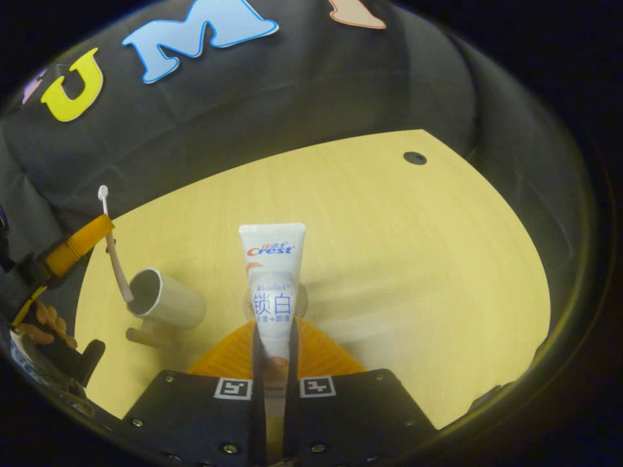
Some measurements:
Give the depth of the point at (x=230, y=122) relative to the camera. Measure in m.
0.406 meters
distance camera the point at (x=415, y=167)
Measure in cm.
36.6 centimeters
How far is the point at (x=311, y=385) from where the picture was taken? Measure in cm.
6.1 centimeters
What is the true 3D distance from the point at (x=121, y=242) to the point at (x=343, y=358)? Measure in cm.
56.1 centimeters
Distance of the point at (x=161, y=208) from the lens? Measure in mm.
407 millimeters
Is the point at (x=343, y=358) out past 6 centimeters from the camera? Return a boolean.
True
